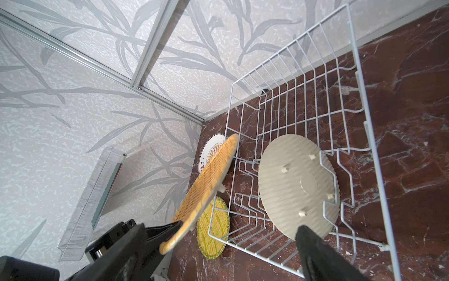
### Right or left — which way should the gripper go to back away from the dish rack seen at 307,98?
left

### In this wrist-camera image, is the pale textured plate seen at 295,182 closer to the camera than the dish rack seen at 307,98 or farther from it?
closer

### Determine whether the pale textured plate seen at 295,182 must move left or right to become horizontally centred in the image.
left

